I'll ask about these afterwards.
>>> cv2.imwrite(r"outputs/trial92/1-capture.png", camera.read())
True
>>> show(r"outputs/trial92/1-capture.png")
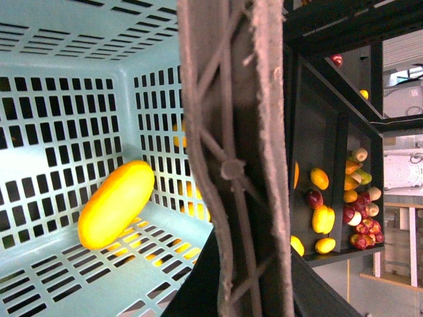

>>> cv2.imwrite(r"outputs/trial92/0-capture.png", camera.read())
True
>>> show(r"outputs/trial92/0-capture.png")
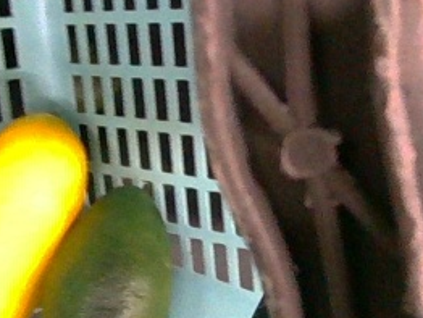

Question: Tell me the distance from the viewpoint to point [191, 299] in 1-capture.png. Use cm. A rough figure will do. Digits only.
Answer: 6

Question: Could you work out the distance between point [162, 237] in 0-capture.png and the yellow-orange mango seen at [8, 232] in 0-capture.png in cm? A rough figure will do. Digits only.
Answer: 7

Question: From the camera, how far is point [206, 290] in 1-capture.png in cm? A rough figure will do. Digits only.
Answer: 6

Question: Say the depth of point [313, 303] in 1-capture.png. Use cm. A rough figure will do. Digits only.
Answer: 6

